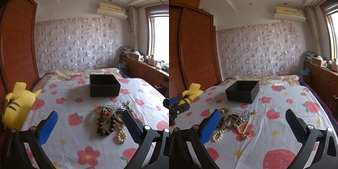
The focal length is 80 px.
Input: How far off is the spot at (89, 19) from whoever took this picture? No need to be exact.
Output: 162 cm
Input: How far off is the spot at (58, 95) from whoever took this picture? No need to be exact.
Output: 36 cm
Input: How far off is the spot at (26, 81) from whoever took this picture? No need to be exact.
Output: 86 cm
Input: How far off is the spot at (156, 66) from whoever took this picture? No need to be exact.
Output: 103 cm
Input: How far off is the spot at (145, 106) from whoever took this picture? No need to be exact.
Output: 25 cm
Input: How far off is the spot at (42, 60) from whoever took this picture? No need to be exact.
Output: 196 cm
Input: Let me know the depth of the spot at (121, 148). No need to be exact.
Output: 14 cm
Input: How far is it from the spot at (121, 148) over to the spot at (89, 19)? No need to be exact.
Output: 240 cm
